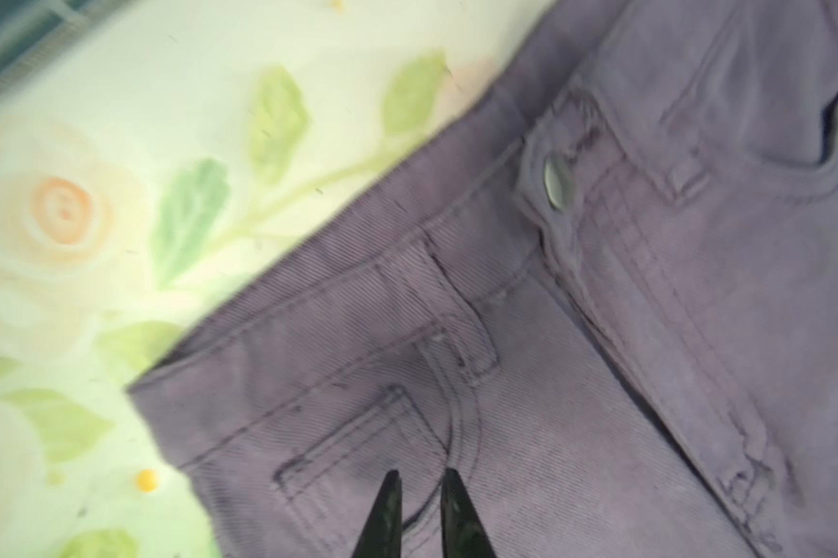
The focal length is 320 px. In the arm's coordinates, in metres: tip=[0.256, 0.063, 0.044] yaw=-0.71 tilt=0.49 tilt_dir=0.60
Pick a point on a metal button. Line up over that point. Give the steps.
Metal button: at (558, 181)
Going straight down, the gripper lands at: (416, 427)
Offset right in the picture ~ 0.046 m
Offset up in the picture ~ 0.082 m
Picture right, in the arm's axes = (cos(yaw), sin(yaw)) = (cos(-0.71), sin(-0.71)) = (0.758, -0.652)
Picture up, in the arm's axes = (-sin(yaw), cos(yaw)) = (0.652, 0.758)
Move = offset right * picture right + offset up * picture up = 0.046 * (0.758, -0.652) + 0.082 * (0.652, 0.758) = (0.088, 0.032) m
Target = tip + move = (0.256, 0.063) + (0.088, 0.032) = (0.344, 0.095) m
Distance to move = sqrt(0.088**2 + 0.032**2) = 0.094 m
Already lined up (within 0.02 m)? 0.094 >= 0.02, so no
